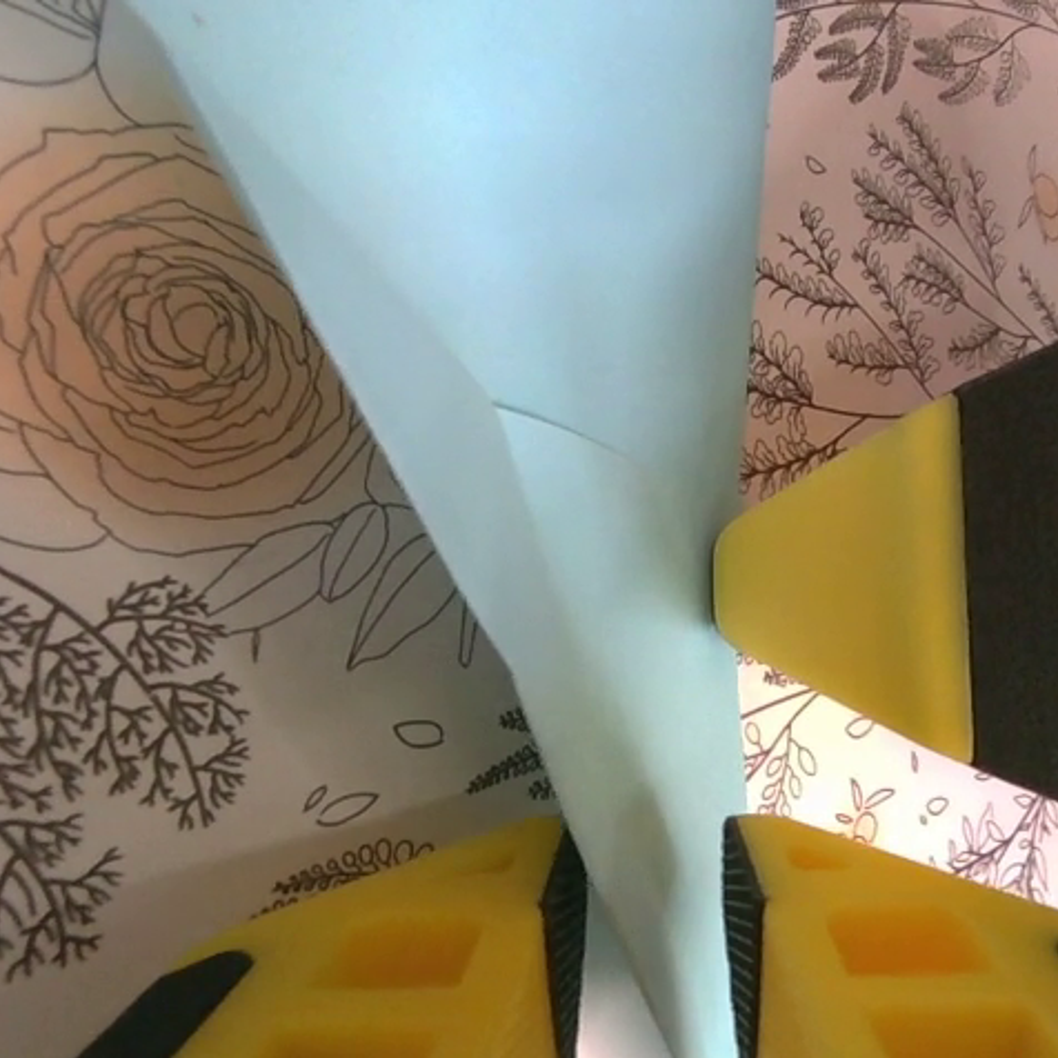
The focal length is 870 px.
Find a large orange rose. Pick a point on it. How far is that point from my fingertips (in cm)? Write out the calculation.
Where the fingertips would meet: at (655, 851), depth ≈ 9.4 cm
Large orange rose: at (125, 321), depth ≈ 7.9 cm
Ahead = object depth - fingertip depth = 7.9 - 9.4 = -1.5 cm
Right of the fingertips ≈ -4.9 cm
Down from the fingertips ≈ -5.4 cm
Straight-line distance = √(ahead² + right² + down²) = √((-1.5)² + (-4.9)² + (-5.4)²) = 7.4 cm
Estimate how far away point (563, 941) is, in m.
0.087
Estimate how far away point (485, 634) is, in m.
0.098
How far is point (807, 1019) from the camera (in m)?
0.059
